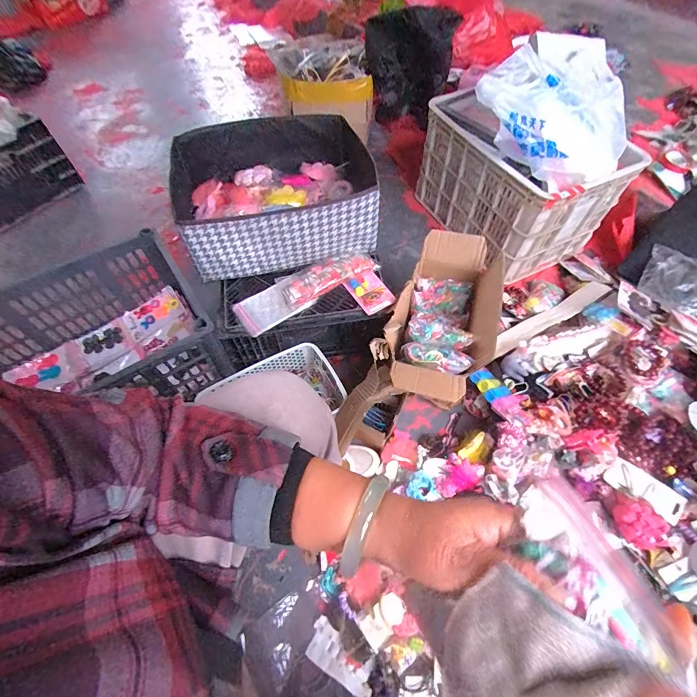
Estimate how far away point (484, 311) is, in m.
0.716
